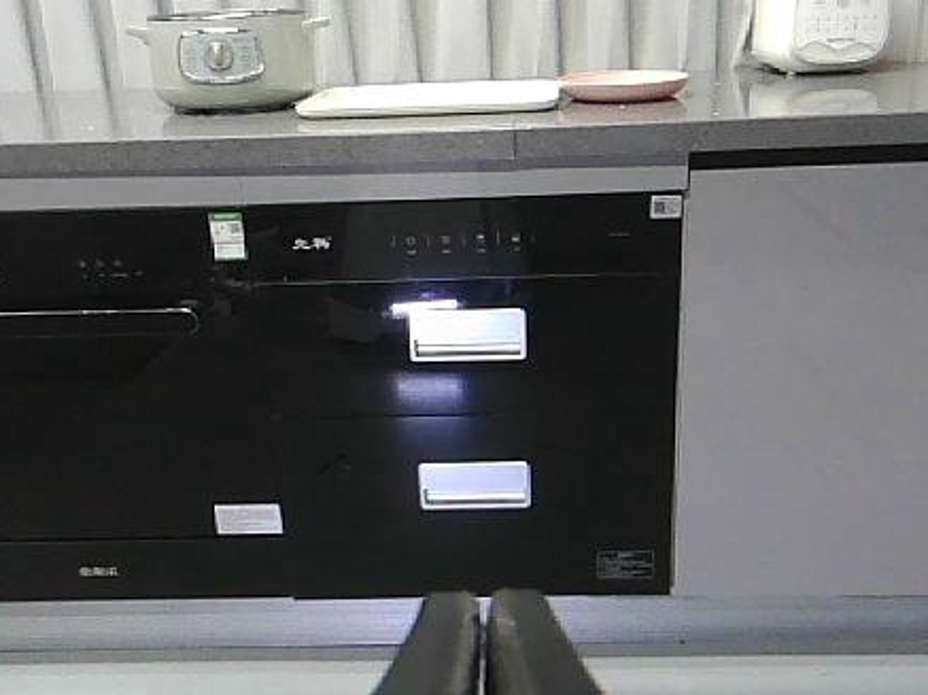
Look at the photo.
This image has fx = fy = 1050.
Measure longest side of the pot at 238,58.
23.4 cm
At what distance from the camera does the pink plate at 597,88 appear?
149.7 cm
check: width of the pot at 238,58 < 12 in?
yes
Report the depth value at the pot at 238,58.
151.6 cm
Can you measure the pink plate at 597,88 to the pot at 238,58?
51.6 cm
